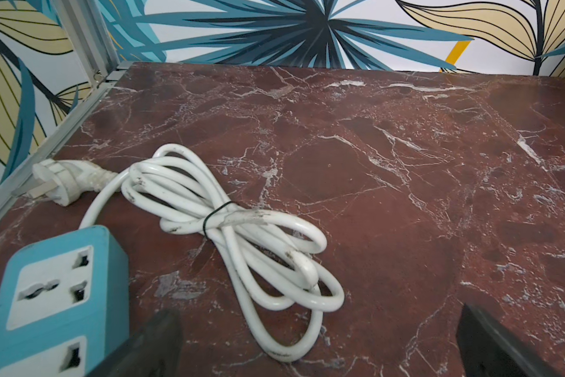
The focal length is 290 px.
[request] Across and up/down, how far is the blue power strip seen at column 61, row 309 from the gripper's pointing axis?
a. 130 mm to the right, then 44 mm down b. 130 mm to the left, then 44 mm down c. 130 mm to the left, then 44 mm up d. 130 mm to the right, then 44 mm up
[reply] b. 130 mm to the left, then 44 mm down
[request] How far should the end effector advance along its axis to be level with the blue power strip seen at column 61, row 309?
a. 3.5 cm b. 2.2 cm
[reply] a. 3.5 cm
